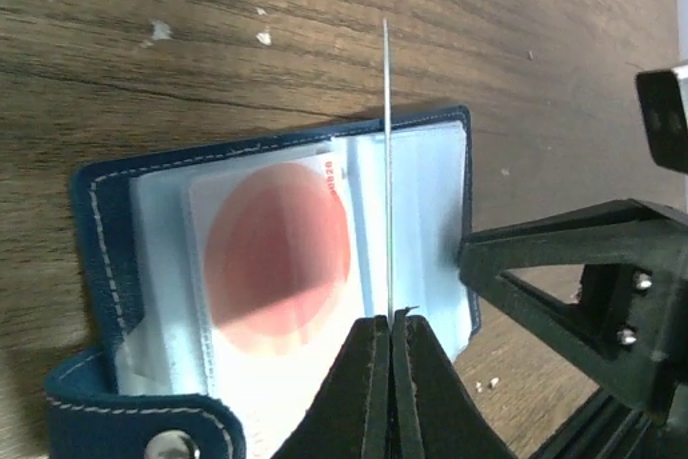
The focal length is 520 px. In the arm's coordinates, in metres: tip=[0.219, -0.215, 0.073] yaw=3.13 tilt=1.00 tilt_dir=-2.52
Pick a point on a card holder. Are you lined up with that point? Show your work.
Card holder: pixel (140, 384)
Spot straight below the gripper: (217, 309)
Error right in the picture ≈ -0.018 m
Error up in the picture ≈ -0.014 m
Picture right, in the arm's axes = (cos(yaw), sin(yaw)) = (cos(3.13), sin(3.13)) = (-1.000, 0.012)
Picture up, in the arm's axes = (-sin(yaw), cos(yaw)) = (-0.012, -1.000)
Move = error right × picture right + error up × picture up = -0.018 × (-1.000, 0.012) + (-0.014) × (-0.012, -1.000) = (0.018, 0.014) m
Target = tip + move = (0.219, -0.215) + (0.018, 0.014) = (0.237, -0.201) m
Length of the move = √(0.018² + 0.014²) = 0.023 m
Lined up (within 0.02 m)? 0.023 ≥ 0.02, so no
